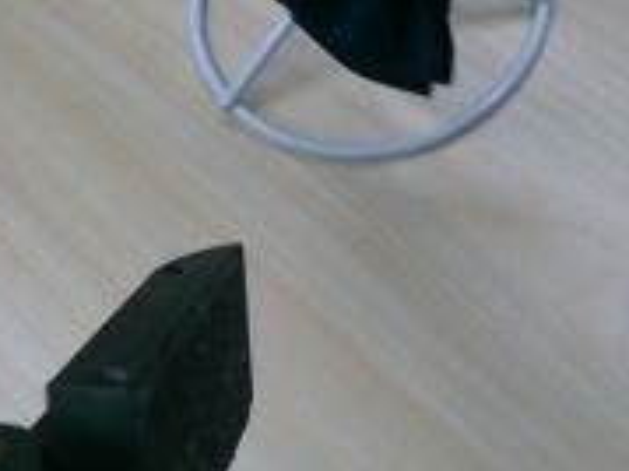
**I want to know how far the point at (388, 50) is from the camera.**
Roughly 0.182 meters.

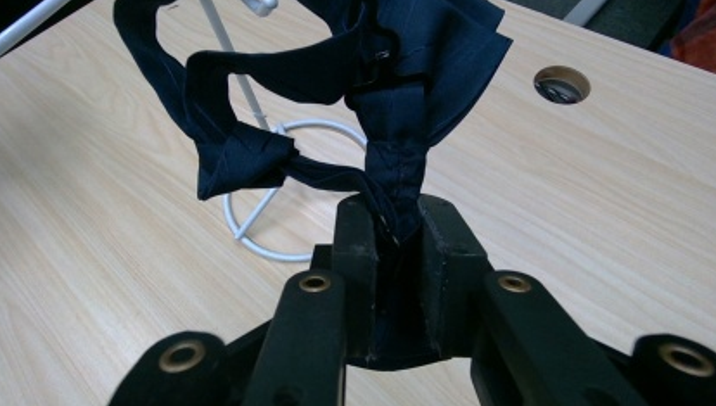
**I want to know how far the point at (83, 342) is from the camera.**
Roughly 0.276 meters.

